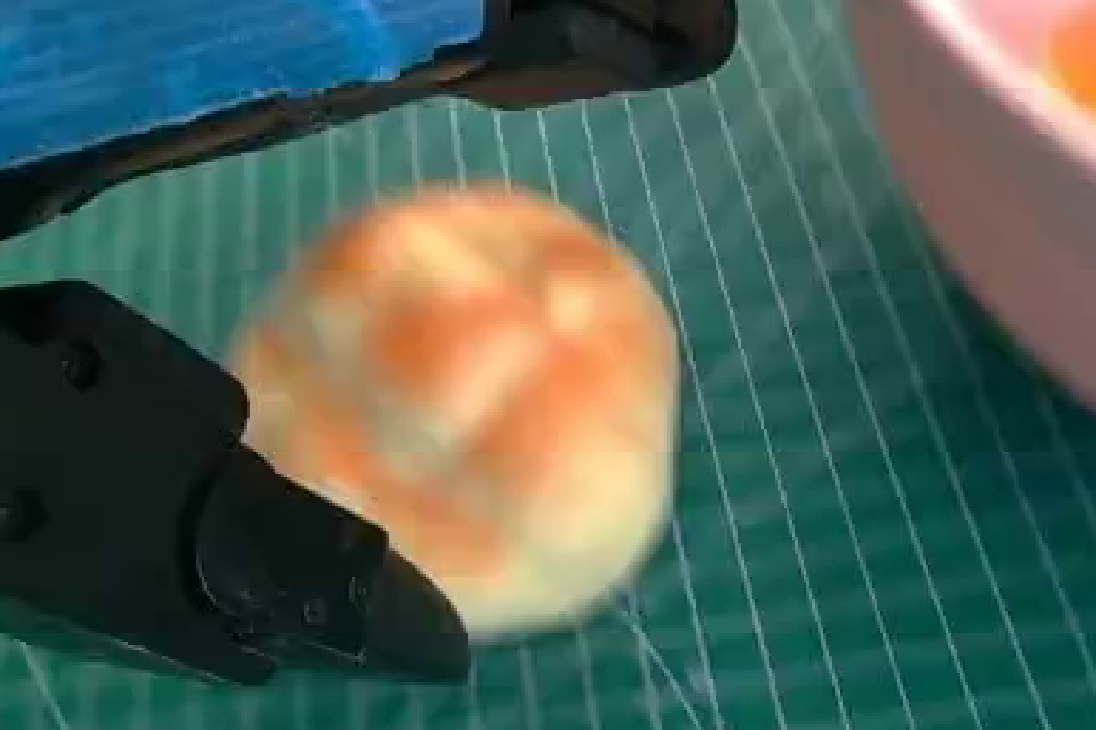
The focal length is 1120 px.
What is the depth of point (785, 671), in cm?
18.0
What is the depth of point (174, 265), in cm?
24.1
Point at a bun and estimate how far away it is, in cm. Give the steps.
Position in the image: (461, 393)
Edges: (317, 242), (659, 536)
Apparent size = √((659 - 317)² + (536 - 242)²) = 451 px
Actual size ≈ 7.0 cm
Distance = focal length · actual size / apparent size = 1120 · 7.0 / 451 = 17.4 cm
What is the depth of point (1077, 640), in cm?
17.4
